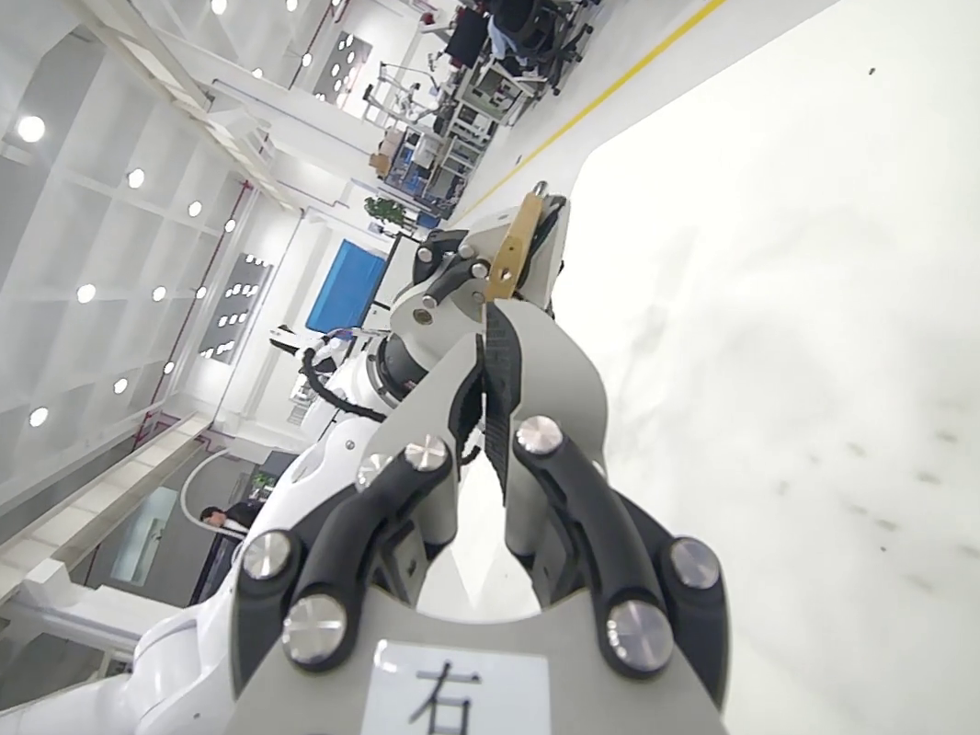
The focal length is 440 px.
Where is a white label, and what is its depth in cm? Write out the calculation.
Pixel: (433, 702)
Edges: (367, 696), (549, 714)
Size in the image = √((549 - 367)² + (714 - 696)²) = 183 px
True size ≈ 2.2 cm
Distance = focal length × true size / size in the image = 440 × 2.2 / 183 = 5.3 cm
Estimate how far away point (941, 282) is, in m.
0.176
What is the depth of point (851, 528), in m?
0.176
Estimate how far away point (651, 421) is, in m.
0.322
